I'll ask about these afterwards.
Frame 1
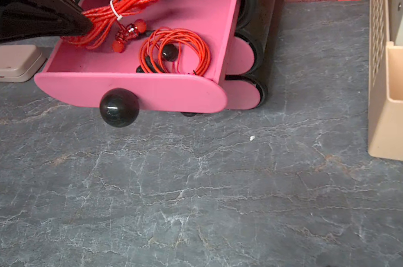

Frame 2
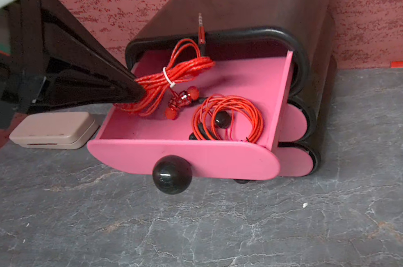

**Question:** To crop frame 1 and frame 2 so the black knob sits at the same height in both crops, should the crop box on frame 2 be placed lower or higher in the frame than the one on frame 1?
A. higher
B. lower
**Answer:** B

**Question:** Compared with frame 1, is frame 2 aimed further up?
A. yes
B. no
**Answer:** A

